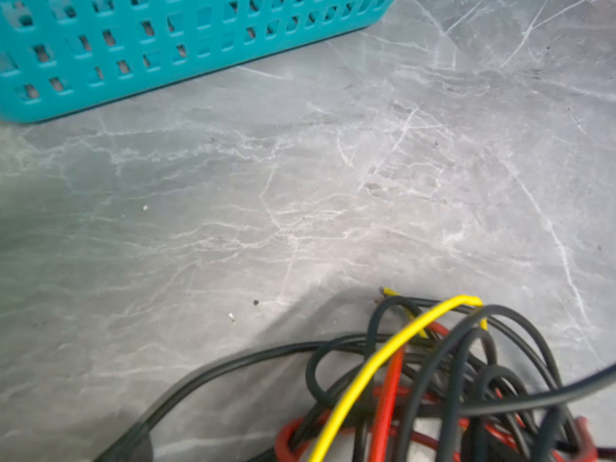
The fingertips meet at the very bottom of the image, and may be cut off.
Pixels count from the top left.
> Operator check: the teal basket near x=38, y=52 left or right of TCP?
left
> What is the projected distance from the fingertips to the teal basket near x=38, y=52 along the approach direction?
around 5.3 cm
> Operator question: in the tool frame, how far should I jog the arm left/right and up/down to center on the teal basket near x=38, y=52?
8.4 cm to the left, then 9.8 cm up
